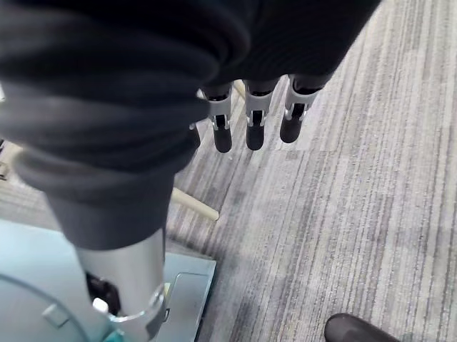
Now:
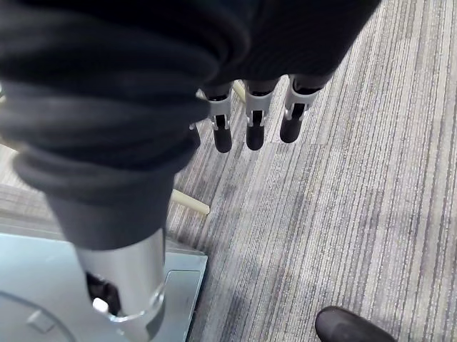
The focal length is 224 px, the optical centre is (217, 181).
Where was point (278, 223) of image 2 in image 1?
[287, 229]
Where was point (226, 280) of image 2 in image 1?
[235, 286]
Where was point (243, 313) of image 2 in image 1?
[250, 319]
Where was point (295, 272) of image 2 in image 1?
[304, 278]
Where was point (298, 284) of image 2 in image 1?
[307, 290]
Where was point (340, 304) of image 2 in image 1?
[350, 311]
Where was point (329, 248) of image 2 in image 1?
[339, 253]
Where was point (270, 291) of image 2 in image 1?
[278, 297]
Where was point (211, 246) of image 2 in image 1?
[220, 251]
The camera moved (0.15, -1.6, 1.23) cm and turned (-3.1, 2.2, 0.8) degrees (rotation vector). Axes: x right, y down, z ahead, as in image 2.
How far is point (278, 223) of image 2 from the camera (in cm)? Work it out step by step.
Same point in image 1: (287, 229)
Lens distortion: small
Without the rotation = (287, 229) rotated by (3.1, -2.2, -0.8) degrees = (278, 215)
Parallax in y = 215 - 223 = -8 px, too small to triangulate
Depth ≈ 47.4 cm
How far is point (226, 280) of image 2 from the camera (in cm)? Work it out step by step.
Same point in image 1: (235, 286)
Lens distortion: small
Without the rotation = (235, 286) rotated by (3.1, -2.2, -0.8) degrees = (227, 271)
Parallax in y = 271 - 280 = -9 px, too small to triangulate
Depth ≈ 48.6 cm
